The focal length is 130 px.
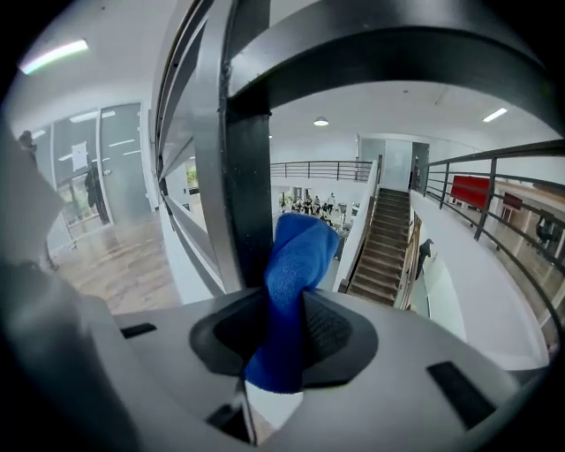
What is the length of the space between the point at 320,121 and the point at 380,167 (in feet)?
9.458

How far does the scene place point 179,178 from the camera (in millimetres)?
4759

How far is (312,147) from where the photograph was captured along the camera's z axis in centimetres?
609.0

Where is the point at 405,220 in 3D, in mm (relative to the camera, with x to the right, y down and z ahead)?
(3856, -26, 3384)

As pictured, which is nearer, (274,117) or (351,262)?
(351,262)

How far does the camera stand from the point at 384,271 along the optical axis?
292.2 cm

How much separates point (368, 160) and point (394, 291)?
6071 millimetres

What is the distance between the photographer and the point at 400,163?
4.863 metres

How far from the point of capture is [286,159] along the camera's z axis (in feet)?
23.742

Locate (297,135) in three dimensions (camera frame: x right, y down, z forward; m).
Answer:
(0.680, -4.412, 6.148)

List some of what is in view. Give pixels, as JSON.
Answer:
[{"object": "blue cloth", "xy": [297, 266]}]

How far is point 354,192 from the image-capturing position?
17.410 feet

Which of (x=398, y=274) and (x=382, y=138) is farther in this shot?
(x=382, y=138)

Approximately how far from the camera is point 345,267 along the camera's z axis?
2410 millimetres

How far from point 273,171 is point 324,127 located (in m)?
3.950

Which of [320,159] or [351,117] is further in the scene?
[320,159]

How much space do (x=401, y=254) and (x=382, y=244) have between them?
24.06 inches

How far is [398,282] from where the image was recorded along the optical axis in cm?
259.1
